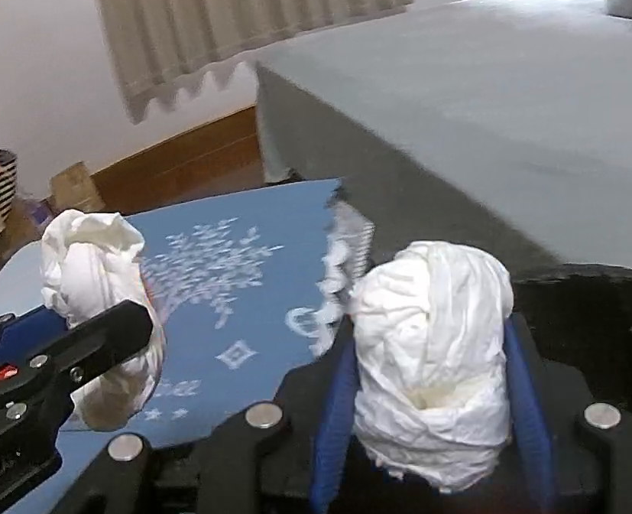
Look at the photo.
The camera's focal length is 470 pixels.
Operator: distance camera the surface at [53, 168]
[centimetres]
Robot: Depth: 209.9 cm.
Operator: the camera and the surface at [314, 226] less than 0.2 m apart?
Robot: Nope
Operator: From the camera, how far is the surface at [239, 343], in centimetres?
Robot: Somewhere near 37.6 cm.
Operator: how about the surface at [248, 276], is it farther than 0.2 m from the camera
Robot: Yep
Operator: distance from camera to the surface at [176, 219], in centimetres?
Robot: About 58.8 cm from the camera.
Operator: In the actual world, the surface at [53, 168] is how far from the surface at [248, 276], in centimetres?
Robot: Around 215.0 cm.
